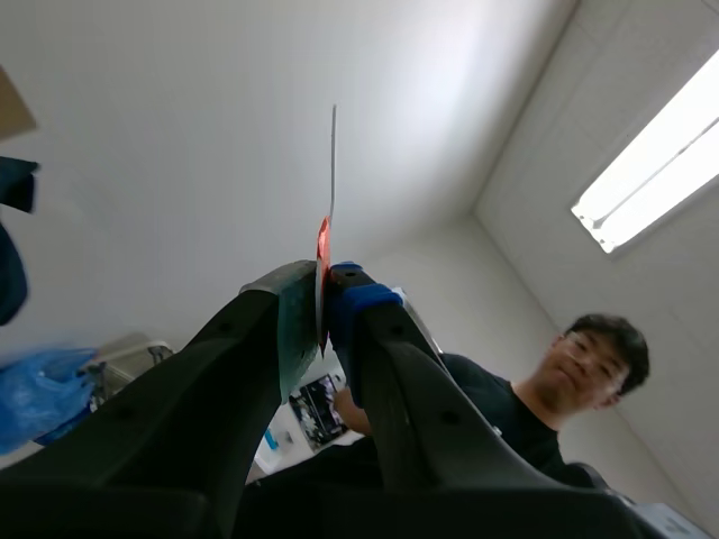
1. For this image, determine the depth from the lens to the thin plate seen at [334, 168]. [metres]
1.59
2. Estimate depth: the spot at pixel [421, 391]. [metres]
0.07
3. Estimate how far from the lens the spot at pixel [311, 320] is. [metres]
0.12
